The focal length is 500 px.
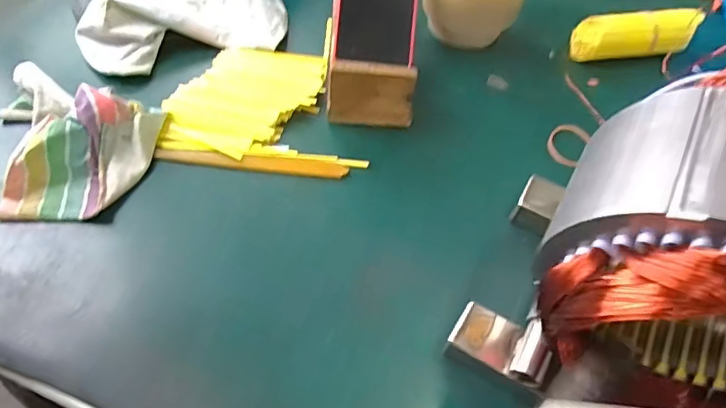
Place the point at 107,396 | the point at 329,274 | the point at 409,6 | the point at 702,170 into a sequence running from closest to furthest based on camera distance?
the point at 702,170 < the point at 107,396 < the point at 329,274 < the point at 409,6

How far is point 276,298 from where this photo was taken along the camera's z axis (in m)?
0.406

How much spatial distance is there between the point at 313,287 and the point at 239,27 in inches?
12.40

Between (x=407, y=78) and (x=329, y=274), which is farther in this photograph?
(x=407, y=78)

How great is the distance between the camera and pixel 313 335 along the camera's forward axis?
0.403m

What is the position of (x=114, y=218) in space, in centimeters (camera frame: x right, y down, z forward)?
(-21.4, 1.2, 41.1)

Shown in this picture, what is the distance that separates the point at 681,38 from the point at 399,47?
1.006 feet

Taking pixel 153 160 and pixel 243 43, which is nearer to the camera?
pixel 153 160

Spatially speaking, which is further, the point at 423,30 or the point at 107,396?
the point at 423,30

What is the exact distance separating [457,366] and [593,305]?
0.134 m

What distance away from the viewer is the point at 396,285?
16.29 inches

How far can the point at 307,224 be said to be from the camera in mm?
433

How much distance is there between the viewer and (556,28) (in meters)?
0.604

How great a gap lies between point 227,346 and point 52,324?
0.131 meters

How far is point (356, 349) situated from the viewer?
0.398 metres

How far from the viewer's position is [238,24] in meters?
0.552

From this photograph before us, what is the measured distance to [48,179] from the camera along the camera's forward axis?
0.419 m

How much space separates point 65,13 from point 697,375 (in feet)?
2.257

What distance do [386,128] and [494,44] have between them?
7.11 inches

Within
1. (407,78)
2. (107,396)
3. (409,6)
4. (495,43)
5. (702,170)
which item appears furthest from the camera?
(495,43)

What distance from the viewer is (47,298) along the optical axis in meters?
0.363

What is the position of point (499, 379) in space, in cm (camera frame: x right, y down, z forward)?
(9.0, 11.9, 35.5)

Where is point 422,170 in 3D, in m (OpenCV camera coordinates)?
(0.053, -0.031, 0.471)
